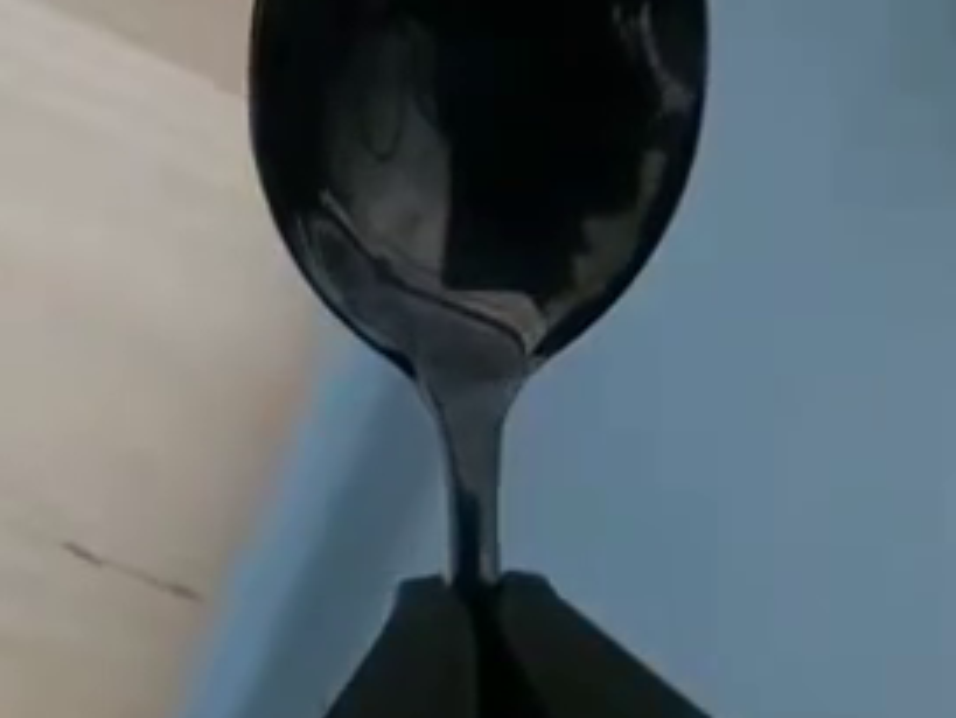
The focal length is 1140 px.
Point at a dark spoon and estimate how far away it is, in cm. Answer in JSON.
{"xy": [478, 40], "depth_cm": 9.2}
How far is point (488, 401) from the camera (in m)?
0.10
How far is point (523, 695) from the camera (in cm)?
8.4
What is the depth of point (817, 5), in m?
0.17
